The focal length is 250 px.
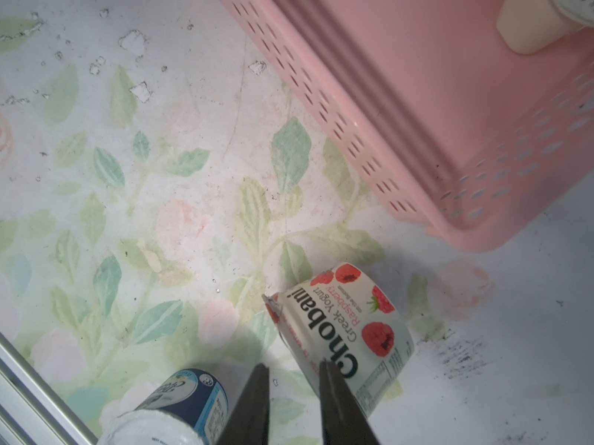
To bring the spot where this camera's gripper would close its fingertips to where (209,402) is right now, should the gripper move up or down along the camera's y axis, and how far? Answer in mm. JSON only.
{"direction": "down", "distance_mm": 61}

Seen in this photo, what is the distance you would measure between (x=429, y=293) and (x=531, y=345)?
0.280 feet

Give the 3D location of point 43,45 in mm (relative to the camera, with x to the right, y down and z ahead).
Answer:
(-206, -134, 199)

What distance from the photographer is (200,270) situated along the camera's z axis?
20.0cm

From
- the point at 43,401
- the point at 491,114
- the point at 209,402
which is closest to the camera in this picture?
the point at 209,402

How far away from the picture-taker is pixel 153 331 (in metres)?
0.20

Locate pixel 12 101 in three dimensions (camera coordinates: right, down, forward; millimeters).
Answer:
(-236, -93, 201)

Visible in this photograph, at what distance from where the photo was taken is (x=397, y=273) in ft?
0.64

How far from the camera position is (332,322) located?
12.0 cm

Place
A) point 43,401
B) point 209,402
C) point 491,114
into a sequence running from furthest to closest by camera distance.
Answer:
point 43,401 → point 491,114 → point 209,402

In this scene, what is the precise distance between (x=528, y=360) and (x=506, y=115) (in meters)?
0.17

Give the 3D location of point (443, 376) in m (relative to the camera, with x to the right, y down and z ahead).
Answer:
(0.113, 0.112, 0.196)

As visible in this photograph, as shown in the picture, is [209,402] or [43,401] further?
[43,401]

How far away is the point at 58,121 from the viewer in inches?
7.90

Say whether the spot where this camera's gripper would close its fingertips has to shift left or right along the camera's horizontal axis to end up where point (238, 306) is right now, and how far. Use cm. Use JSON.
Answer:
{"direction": "left", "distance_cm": 4.5}

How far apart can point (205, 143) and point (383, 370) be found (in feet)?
0.61

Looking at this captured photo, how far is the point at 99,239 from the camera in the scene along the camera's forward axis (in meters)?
0.20

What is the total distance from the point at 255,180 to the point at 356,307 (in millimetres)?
117

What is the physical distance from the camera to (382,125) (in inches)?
7.55

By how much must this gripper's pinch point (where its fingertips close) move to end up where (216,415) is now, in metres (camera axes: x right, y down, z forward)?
(-0.053, 0.070, 0.072)

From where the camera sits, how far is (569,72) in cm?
18.6

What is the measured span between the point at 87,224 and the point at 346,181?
214 millimetres

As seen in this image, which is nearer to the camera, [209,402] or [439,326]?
[209,402]

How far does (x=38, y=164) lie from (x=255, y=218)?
18.8 centimetres

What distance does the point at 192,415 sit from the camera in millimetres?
144

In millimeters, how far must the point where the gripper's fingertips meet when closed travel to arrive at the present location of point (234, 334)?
121
